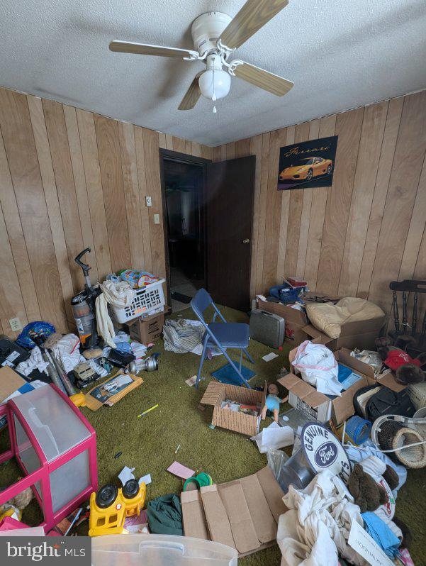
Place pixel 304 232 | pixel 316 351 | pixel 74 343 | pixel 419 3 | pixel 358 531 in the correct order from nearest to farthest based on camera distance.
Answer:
pixel 358 531
pixel 419 3
pixel 316 351
pixel 74 343
pixel 304 232

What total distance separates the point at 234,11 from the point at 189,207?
4.64m

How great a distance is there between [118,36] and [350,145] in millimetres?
2047

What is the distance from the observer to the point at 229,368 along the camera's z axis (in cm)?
220

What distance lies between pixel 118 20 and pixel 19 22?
19.2 inches

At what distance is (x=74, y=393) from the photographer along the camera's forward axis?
188 cm

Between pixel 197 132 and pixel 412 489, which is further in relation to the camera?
pixel 197 132

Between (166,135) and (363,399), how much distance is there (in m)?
3.29

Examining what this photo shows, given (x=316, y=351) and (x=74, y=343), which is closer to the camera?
(x=316, y=351)

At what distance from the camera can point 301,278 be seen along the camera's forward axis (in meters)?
2.84

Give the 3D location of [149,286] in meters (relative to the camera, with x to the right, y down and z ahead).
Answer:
(-0.66, 0.03, 2.49)

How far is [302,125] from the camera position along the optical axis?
2.52 meters

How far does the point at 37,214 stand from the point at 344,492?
284 centimetres

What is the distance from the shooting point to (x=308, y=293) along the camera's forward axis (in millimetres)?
2668

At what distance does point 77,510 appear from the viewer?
44.3 inches

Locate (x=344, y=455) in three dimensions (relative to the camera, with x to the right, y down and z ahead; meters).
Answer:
(0.70, 0.92, 1.26)

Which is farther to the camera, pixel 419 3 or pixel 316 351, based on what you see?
pixel 316 351

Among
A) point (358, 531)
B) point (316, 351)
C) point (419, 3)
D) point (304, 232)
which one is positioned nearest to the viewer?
point (358, 531)

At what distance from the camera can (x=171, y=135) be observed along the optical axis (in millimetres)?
2957

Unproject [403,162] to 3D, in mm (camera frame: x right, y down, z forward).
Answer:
(1605, -1017, 2006)

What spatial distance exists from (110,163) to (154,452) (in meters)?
2.61

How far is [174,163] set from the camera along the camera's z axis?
4191 mm

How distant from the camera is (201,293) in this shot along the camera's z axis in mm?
2072
